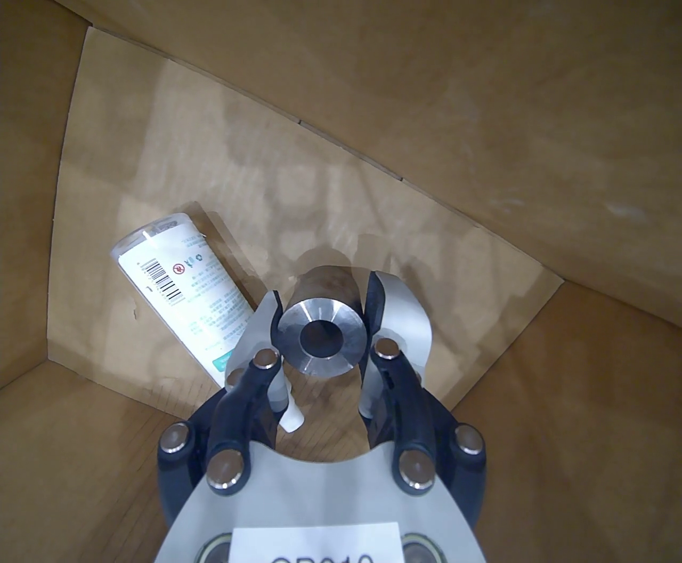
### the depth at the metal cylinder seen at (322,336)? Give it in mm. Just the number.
105

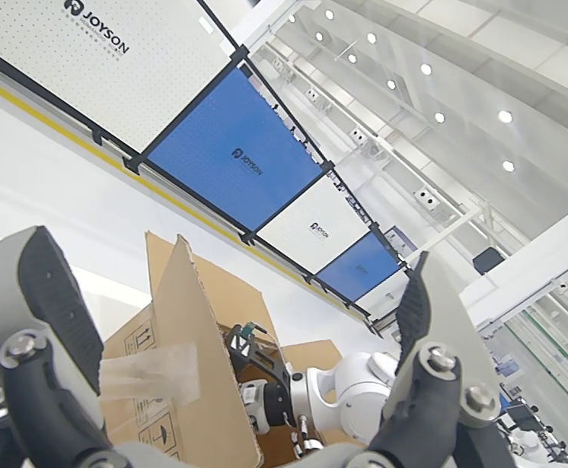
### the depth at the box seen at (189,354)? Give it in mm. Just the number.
323

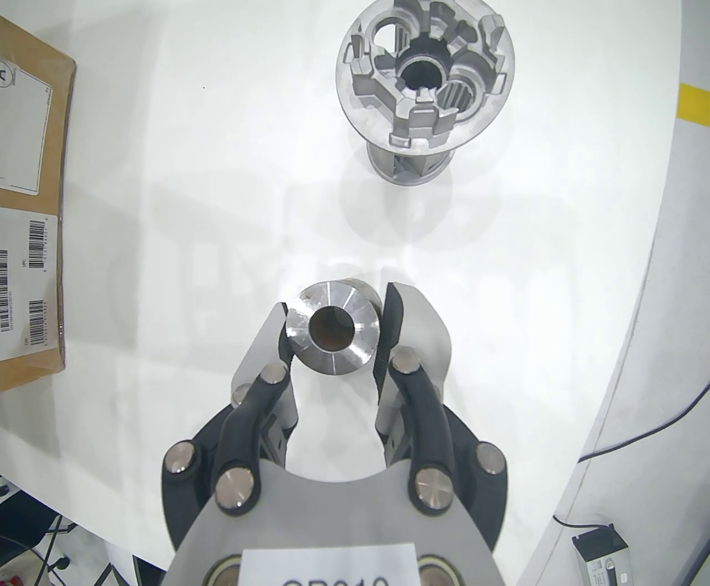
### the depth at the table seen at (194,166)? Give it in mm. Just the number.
157

